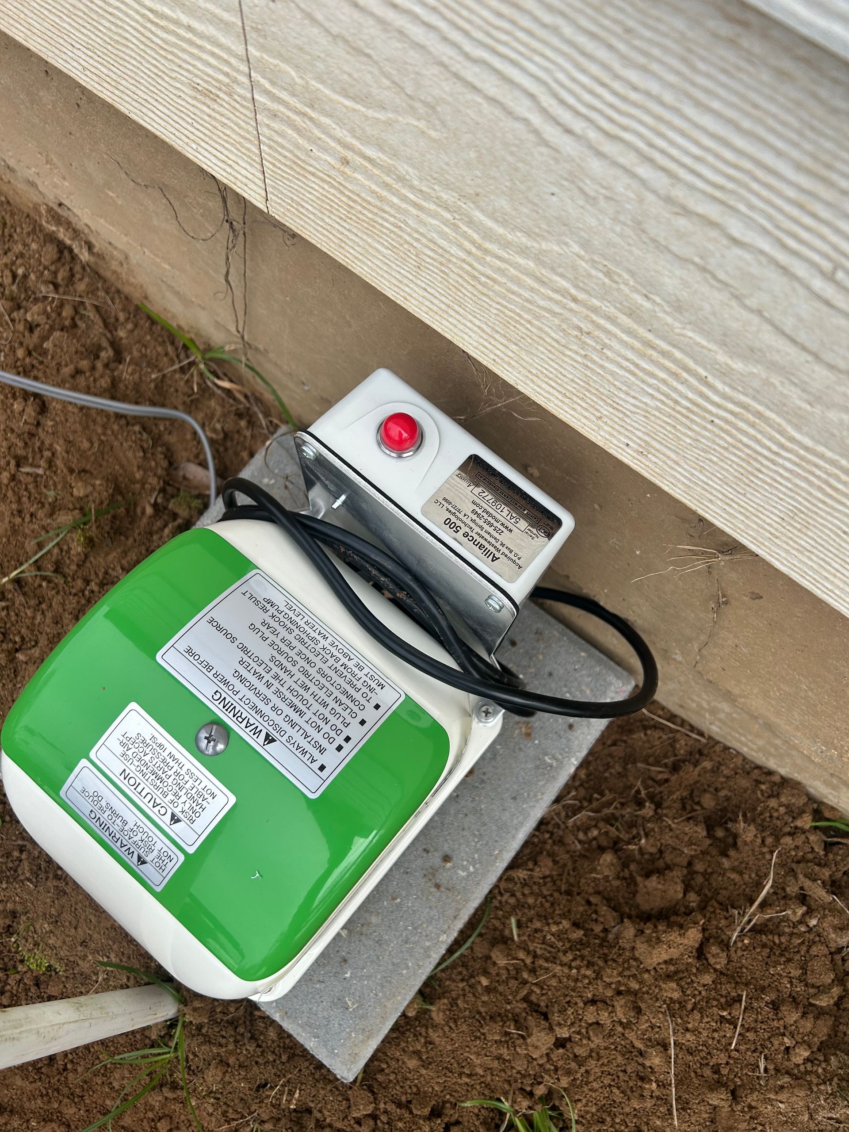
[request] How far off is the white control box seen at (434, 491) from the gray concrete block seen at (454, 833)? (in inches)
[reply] 11.1 in
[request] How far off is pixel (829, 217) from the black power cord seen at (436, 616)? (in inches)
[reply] 10.6 in
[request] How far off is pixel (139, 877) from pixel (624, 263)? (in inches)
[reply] 14.3 in
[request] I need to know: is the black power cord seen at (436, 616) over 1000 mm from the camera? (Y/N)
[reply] N
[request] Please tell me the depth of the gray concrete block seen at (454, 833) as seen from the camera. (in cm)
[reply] 64.6 cm
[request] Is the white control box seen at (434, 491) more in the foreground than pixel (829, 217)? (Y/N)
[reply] N
